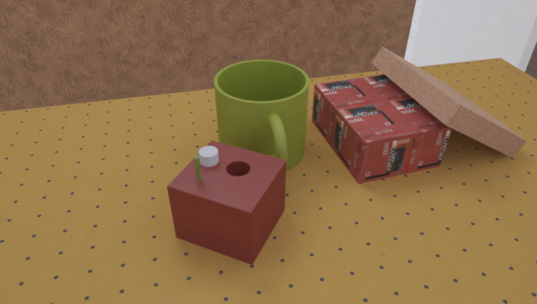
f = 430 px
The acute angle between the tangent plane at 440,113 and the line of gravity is 31 deg.
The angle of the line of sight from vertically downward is 54 deg.
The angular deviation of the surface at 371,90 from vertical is 90 deg.
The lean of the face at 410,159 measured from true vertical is 0 deg.
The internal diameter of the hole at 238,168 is 0.019 meters.
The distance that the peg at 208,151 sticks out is 0.009 meters.
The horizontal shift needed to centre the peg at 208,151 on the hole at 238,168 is 0.025 meters.
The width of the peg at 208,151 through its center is 0.015 meters.
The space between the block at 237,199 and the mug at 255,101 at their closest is 0.009 meters.
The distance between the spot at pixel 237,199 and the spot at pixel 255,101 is 0.098 meters.
